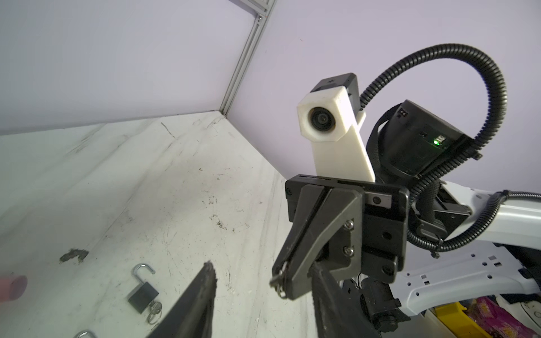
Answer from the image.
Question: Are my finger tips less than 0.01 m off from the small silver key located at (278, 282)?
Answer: No.

